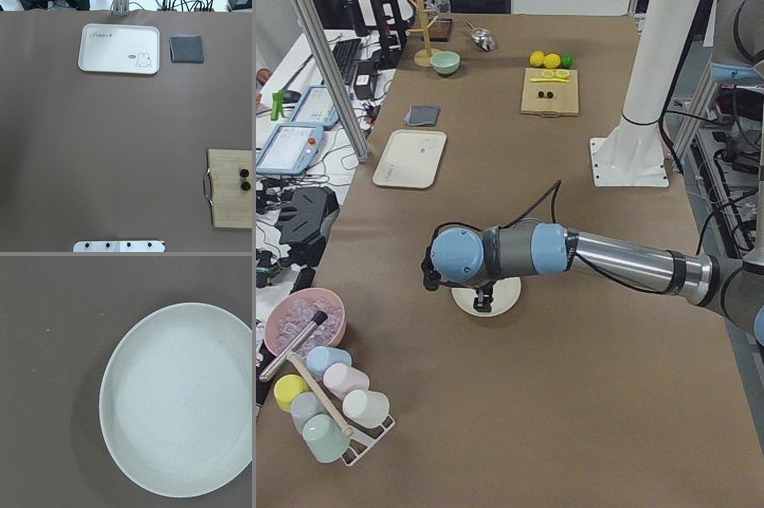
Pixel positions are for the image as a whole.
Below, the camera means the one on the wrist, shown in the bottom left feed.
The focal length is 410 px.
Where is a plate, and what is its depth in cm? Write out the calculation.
Pixel: (186, 399)
Edges: (186, 302), (186, 496)
Apparent size = 496 - 302 = 194 px
Physical size ≈ 20.2 cm
Depth = focal length × physical size / apparent size = 410 × 20.2 / 194 = 42.7 cm
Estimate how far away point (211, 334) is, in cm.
44.7
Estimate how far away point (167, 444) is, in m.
0.435
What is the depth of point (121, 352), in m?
0.406
